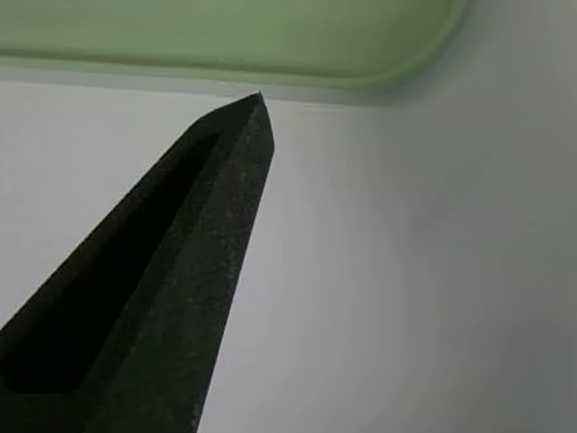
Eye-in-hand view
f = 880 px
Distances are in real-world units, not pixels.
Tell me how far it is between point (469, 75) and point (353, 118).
Looks like 37 millimetres.
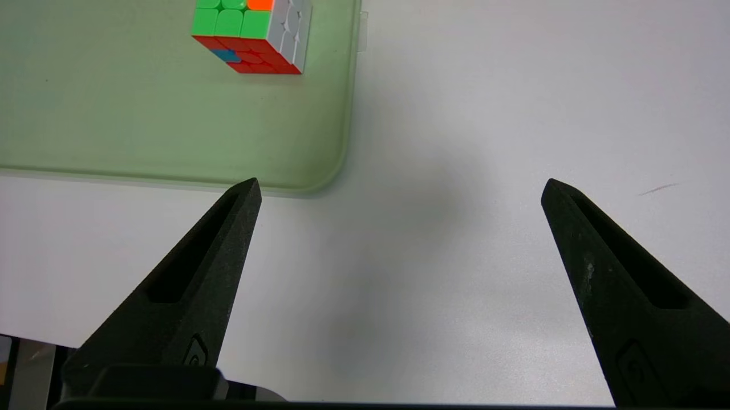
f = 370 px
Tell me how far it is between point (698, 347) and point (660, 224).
Looks like 203 millimetres.
